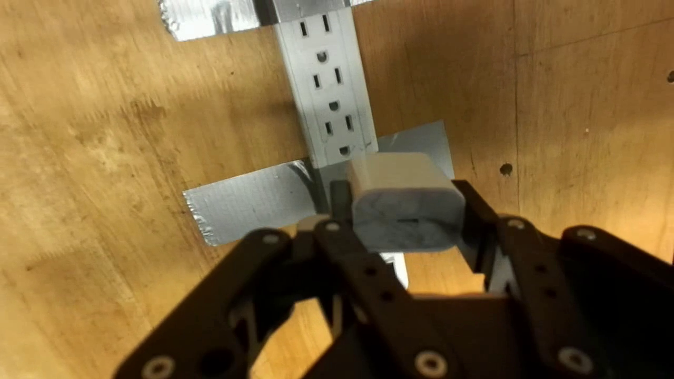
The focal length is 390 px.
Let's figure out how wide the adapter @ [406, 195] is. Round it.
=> 0.04 m.
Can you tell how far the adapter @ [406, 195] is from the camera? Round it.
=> 0.15 m.
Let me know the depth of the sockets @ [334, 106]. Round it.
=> 0.24 m.
